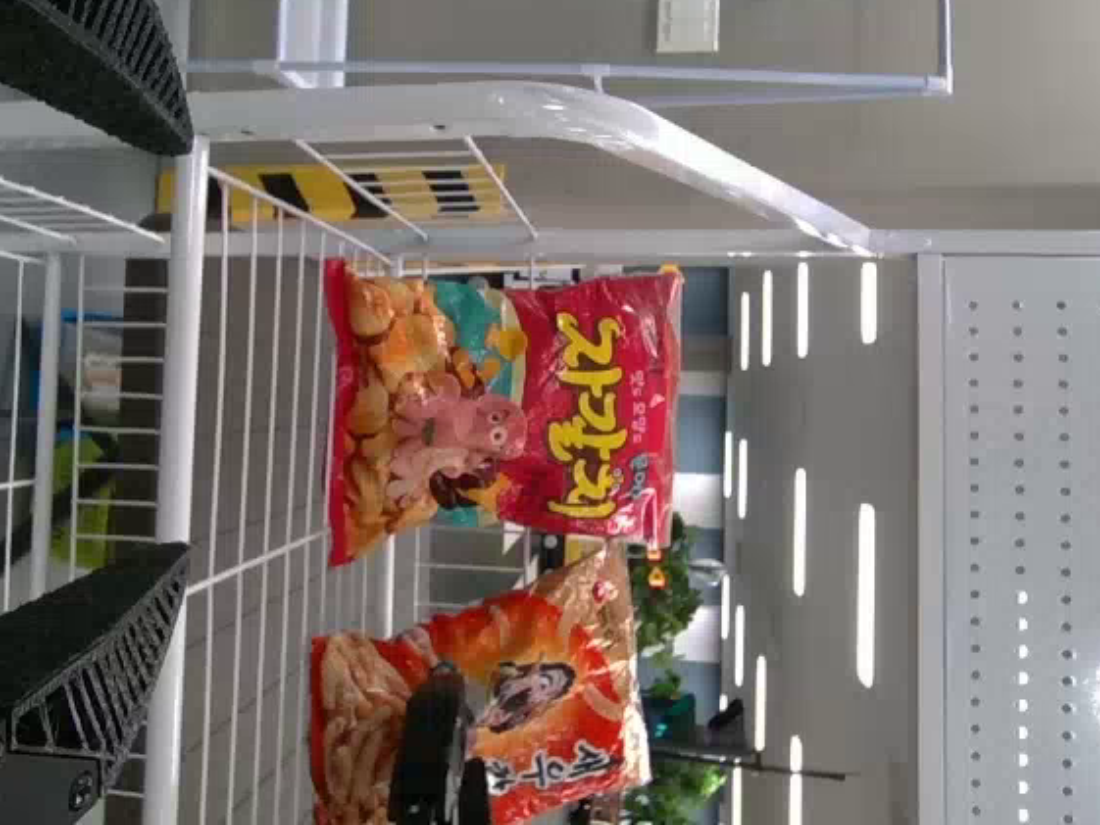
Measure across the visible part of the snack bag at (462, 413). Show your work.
Physical size ≈ 20.8 cm
Edges: (336, 413), (673, 413)
Apparent size = 673 - 336 = 337 px
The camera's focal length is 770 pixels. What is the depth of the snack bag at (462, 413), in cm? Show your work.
Distance = focal length × physical size / apparent size = 770 × 20.8 / 337 = 47.5 cm
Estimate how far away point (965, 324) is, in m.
0.47
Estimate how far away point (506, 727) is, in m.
0.45
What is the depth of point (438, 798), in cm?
29.8
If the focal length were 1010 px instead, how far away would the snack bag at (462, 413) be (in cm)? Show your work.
Distance = focal length × physical size / apparent size = 1010 × 20.8 / 337 = 62.3 cm
